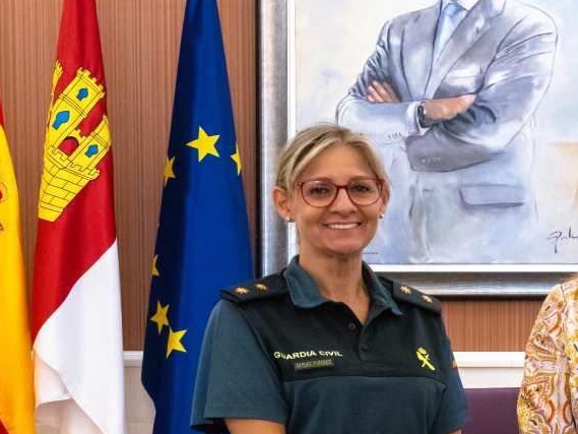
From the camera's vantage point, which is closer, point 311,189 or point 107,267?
point 311,189

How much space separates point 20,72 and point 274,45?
880mm

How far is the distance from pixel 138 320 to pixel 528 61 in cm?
160

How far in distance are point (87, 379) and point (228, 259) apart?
58cm

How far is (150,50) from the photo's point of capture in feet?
13.8

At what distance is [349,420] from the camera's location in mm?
1789

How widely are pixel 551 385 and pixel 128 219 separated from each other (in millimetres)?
2520

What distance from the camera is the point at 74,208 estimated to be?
389 cm

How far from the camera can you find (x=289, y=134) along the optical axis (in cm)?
410

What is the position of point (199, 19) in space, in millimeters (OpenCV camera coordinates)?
(-281, -626, 3918)

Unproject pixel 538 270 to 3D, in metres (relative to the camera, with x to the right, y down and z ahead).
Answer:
(0.84, 0.18, 4.02)

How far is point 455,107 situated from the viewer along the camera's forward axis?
4.07 metres

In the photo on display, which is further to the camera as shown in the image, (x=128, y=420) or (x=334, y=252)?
(x=128, y=420)

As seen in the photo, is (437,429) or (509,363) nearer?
(437,429)

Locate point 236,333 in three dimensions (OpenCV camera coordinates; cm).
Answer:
(-8, 17, 181)

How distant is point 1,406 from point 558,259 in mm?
1868

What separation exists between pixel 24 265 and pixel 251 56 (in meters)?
1.03

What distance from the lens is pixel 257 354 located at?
70.8 inches

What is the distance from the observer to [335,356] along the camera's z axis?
1.81 meters

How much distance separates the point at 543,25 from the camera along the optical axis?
13.3 feet

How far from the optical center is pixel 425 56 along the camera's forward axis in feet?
13.4
